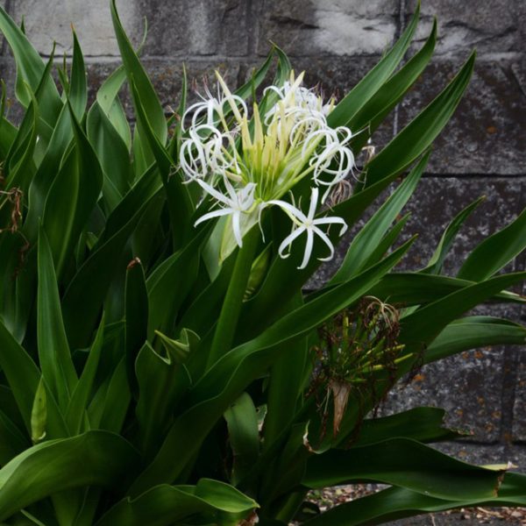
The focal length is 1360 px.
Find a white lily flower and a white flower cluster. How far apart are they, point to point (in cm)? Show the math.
White lily flower: at (307, 228), depth ≈ 249.1 cm
White flower cluster: at (266, 158), depth ≈ 251.6 cm
Offset across the image ≈ 15.1 cm
Depth offset = 251.6 - 249.1 = 2.5 cm
Total distance = sqrt(offset across the image^2 + depth offset^2) = sqrt(15.1^2 + 2.5^2) = 15.3 cm
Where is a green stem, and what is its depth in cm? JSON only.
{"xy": [233, 299], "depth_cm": 262.8}
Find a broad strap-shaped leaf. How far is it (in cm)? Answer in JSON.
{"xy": [249, 370], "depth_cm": 255.2}
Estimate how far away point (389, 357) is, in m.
2.766
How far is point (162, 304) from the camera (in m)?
2.830
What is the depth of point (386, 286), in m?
2.859
